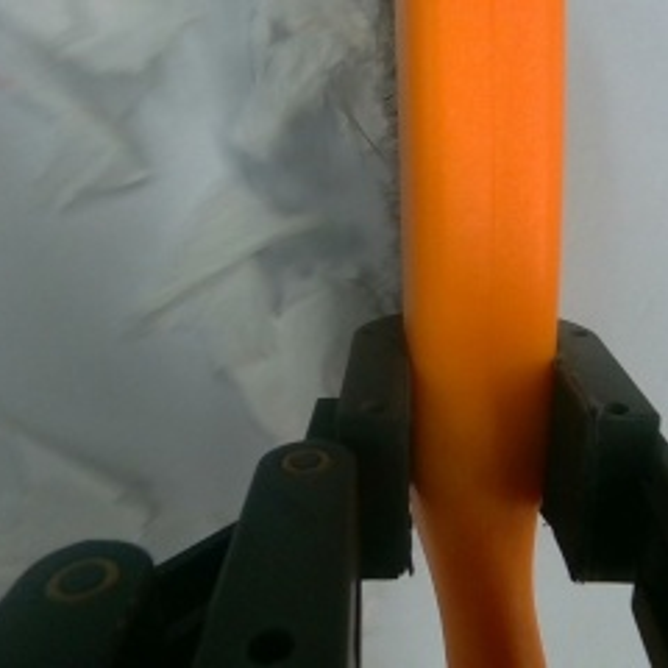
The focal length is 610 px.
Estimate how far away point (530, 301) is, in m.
0.087
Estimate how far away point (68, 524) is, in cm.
13.8
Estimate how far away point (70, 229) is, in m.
0.135
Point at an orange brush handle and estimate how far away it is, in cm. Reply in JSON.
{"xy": [480, 48], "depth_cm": 8.0}
